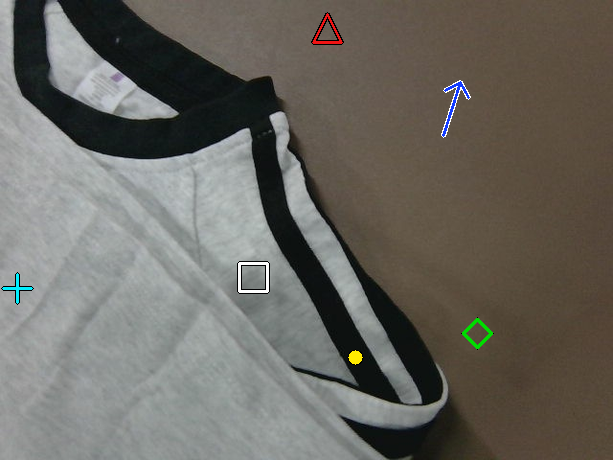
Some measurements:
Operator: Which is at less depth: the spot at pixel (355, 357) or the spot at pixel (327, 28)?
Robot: spot at pixel (355, 357)
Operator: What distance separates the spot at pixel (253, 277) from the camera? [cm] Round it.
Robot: 19
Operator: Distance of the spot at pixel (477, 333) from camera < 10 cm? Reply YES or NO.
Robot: NO.
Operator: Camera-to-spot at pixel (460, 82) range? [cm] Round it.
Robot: 20
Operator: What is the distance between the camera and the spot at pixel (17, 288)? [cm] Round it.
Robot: 21
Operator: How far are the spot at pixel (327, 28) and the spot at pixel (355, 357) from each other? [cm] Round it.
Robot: 15
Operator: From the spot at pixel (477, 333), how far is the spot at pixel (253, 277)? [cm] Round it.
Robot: 9
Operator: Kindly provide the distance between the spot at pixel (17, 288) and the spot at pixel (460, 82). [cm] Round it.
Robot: 22
